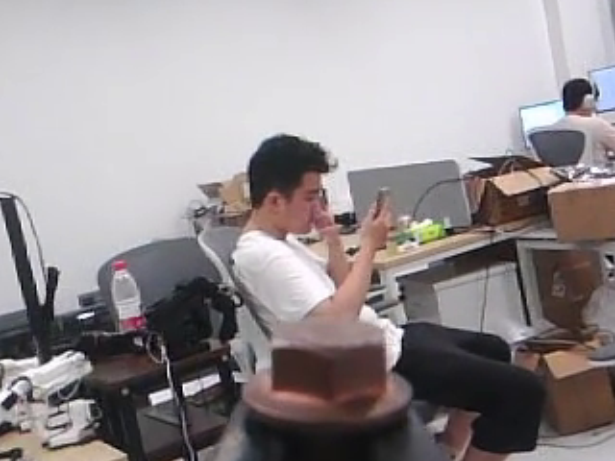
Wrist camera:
<question>Which object, pixel (x=260, y=25) or pixel (x=281, y=237), has more distance to the camera? Answer in JSON.</question>
<answer>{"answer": "pixel (x=260, y=25)"}</answer>
<question>what is distance of pixel (x=533, y=396) to the camera
(Unit: m) Answer in JSON.</question>
<answer>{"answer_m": 2.52}</answer>
<question>Give me the range from the camera to pixel (x=473, y=423). (Unit: m) Answer in JSON.</question>
<answer>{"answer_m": 2.59}</answer>
<question>Could you estimate how far pixel (x=143, y=37) is from the camera in m? Answer in JSON.</question>
<answer>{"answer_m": 4.66}</answer>
<question>How far would I have to move to get from pixel (x=281, y=237) to pixel (x=596, y=319) in a straight line in m? Answer in JSON.</question>
<answer>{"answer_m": 1.55}</answer>
<question>With pixel (x=308, y=298) as zero, what's the depth of pixel (x=596, y=319) in m? Answer in JSON.</question>
<answer>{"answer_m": 1.13}</answer>
<question>Pixel (x=533, y=396) and pixel (x=260, y=25): distance in m? Answer in JSON.</question>
<answer>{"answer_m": 3.00}</answer>
